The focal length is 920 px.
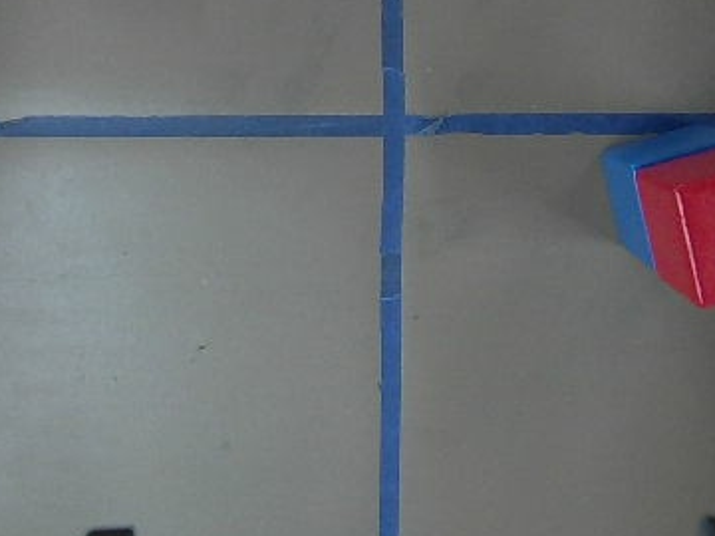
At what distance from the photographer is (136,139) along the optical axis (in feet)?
1.416

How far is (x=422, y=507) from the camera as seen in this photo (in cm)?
47.7

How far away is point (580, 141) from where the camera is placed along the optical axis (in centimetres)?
43.3

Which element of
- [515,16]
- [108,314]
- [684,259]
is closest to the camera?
[684,259]

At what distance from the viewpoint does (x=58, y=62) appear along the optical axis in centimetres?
42.3

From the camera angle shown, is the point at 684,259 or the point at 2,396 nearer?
the point at 684,259

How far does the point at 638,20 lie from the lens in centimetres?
42.0

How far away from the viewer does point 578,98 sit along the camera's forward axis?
1.404ft

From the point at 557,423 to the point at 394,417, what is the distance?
81 millimetres

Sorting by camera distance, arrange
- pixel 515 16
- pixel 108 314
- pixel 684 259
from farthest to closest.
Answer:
pixel 108 314, pixel 515 16, pixel 684 259

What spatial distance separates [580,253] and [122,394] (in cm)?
23.5

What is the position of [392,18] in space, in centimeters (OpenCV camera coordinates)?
(1.6, -11.5, 41.9)

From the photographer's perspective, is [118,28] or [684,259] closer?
[684,259]

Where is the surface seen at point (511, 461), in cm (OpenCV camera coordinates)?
(7.7, 9.7, 47.1)

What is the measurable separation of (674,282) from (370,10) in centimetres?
17.9

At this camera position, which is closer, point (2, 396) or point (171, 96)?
point (171, 96)

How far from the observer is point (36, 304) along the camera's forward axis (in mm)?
451

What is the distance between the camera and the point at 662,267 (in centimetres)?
38.5

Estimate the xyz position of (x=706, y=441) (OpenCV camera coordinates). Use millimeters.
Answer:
(173, 86, 469)

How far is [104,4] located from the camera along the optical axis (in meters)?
0.417

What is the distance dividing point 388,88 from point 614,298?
15.0cm

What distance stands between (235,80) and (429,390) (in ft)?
0.584

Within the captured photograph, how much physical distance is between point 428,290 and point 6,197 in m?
0.207
